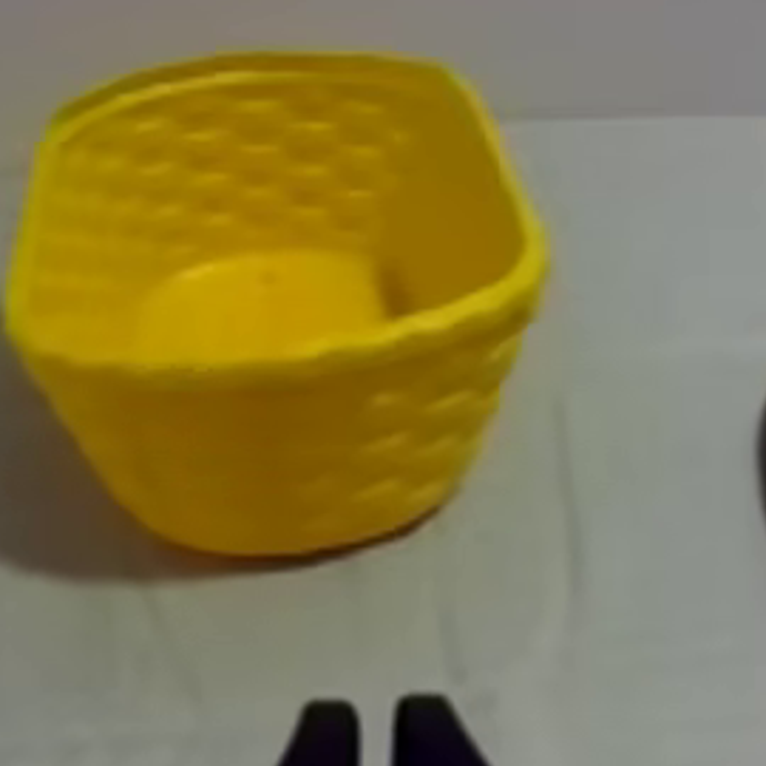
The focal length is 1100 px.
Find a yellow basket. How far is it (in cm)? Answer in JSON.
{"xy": [279, 262], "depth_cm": 55.2}
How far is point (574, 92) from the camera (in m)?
0.66
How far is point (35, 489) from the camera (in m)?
0.46
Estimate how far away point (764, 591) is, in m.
0.41
